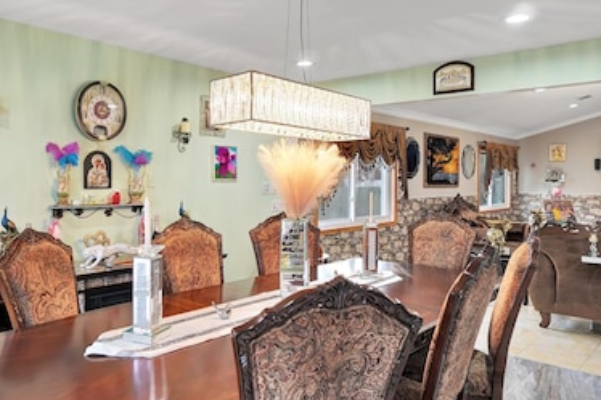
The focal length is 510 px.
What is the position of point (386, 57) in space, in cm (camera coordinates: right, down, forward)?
(68, -117, 438)

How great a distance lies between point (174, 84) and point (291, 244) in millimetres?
2360

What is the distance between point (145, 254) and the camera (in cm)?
174

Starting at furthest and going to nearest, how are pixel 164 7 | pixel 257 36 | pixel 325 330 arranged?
pixel 257 36
pixel 164 7
pixel 325 330

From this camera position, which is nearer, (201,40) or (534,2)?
(534,2)

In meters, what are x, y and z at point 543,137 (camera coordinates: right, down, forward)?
(4.84, -1.23, 11.00)

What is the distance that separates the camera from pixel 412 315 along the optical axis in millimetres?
1302

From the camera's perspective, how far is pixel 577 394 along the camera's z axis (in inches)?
137

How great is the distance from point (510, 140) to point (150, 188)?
8666 millimetres

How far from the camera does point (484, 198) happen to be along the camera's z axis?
32.7 feet

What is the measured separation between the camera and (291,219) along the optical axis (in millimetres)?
2585

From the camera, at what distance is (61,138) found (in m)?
3.49

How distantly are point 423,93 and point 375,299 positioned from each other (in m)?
3.82

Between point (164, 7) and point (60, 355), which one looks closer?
point (60, 355)

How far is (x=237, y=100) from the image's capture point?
8.14 ft

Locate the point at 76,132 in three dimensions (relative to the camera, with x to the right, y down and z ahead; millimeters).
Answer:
(-1628, -488, 3579)

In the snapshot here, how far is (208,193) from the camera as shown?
4606 mm

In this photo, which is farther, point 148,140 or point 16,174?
point 148,140

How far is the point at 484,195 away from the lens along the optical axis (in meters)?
9.89

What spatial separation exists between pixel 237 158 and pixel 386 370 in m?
3.74

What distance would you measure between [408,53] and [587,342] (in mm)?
2890

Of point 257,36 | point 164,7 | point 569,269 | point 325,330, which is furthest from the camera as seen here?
point 569,269

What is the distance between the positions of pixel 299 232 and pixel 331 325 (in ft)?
4.53
